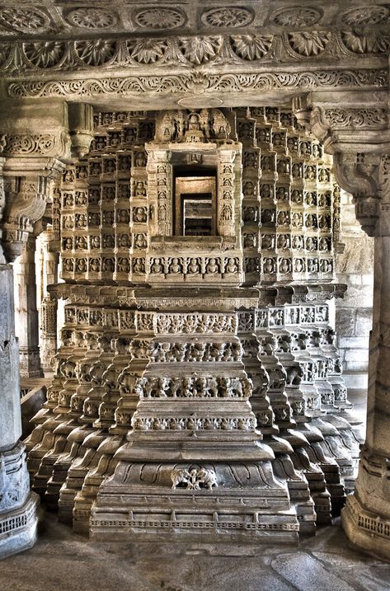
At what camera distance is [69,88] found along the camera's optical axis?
501 centimetres

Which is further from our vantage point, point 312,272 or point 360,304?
point 360,304

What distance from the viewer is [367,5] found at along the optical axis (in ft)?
14.2

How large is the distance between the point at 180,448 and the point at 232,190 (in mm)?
2592

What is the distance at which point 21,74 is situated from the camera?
500 centimetres

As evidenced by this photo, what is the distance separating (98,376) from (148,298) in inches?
65.3

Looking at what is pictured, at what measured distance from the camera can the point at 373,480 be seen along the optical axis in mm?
4941

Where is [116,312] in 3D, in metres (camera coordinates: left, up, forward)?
(0.93, -0.21, 7.03)

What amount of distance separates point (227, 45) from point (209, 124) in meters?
1.22

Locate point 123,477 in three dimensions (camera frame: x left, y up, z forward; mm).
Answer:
(674, -1713, 5543)

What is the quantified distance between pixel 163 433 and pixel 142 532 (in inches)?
36.7

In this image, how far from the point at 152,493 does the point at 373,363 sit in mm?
2299

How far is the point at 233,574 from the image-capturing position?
4.70m

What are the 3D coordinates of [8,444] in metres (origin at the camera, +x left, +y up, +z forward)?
(1.62, -1.29, 5.11)

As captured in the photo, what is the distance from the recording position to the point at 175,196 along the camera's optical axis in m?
6.22

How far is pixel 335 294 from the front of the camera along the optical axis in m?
7.64

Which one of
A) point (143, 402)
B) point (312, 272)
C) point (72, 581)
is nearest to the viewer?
point (72, 581)

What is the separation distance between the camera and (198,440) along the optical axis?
18.8 feet

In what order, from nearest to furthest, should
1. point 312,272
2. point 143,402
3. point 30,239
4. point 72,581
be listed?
point 72,581
point 143,402
point 312,272
point 30,239

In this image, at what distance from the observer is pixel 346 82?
481 centimetres

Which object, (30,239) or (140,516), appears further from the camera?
(30,239)

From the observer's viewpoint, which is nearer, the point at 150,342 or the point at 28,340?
the point at 150,342

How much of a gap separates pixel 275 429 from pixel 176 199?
2676 mm
